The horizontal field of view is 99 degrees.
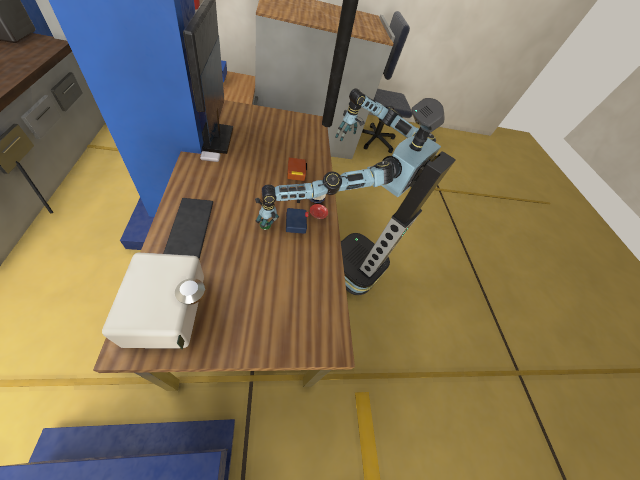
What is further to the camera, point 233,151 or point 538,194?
point 538,194

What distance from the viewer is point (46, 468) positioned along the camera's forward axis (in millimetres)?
1059

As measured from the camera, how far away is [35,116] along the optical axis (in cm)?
203.8

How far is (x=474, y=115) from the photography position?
4270mm

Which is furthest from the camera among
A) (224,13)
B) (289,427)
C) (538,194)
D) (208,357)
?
(538,194)

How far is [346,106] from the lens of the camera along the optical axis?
285.8 centimetres

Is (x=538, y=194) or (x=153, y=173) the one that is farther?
(x=538, y=194)

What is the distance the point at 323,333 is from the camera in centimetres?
118.1

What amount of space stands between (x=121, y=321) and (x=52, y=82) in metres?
2.534

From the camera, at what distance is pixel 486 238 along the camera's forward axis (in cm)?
305.7

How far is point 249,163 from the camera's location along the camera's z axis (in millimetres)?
1717

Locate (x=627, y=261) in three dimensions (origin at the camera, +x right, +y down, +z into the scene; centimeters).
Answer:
(378.1, 26.4, 332.6)

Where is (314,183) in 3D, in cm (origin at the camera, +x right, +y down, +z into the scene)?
(-2.6, -26.6, 127.4)

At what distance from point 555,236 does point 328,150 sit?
3.207m

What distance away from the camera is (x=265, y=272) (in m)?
1.296

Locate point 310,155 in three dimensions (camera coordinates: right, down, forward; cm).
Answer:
(-6.6, -59.0, 188.9)

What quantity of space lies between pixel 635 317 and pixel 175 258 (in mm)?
4278

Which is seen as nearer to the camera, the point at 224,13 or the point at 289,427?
the point at 289,427

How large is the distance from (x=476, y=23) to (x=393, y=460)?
4552 mm

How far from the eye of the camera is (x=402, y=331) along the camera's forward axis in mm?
2198

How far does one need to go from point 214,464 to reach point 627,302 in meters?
4.158

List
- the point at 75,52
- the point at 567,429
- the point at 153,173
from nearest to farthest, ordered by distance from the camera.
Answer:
the point at 75,52 < the point at 153,173 < the point at 567,429

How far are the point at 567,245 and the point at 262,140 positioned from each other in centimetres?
374.8
